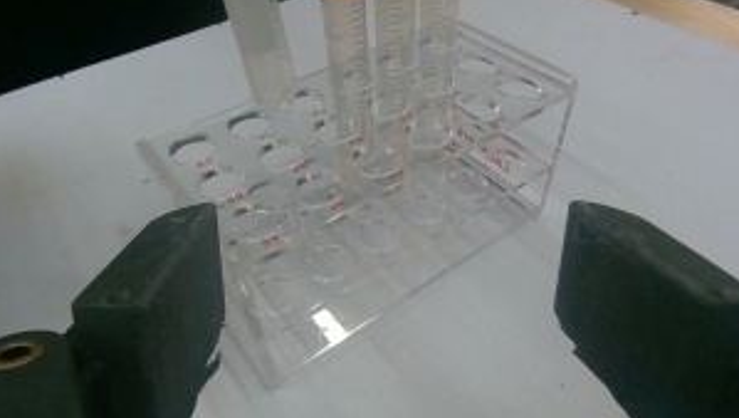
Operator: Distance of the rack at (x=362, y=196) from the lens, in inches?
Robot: 7.0 inches
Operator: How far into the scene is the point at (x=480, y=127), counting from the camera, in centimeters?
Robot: 20.4 centimeters
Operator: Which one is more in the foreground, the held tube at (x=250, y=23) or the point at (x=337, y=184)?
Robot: The held tube at (x=250, y=23)
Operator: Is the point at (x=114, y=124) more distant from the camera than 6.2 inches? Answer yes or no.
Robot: Yes
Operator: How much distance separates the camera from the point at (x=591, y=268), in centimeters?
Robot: 9.1 centimeters
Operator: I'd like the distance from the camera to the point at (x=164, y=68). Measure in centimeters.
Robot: 38.4 centimeters
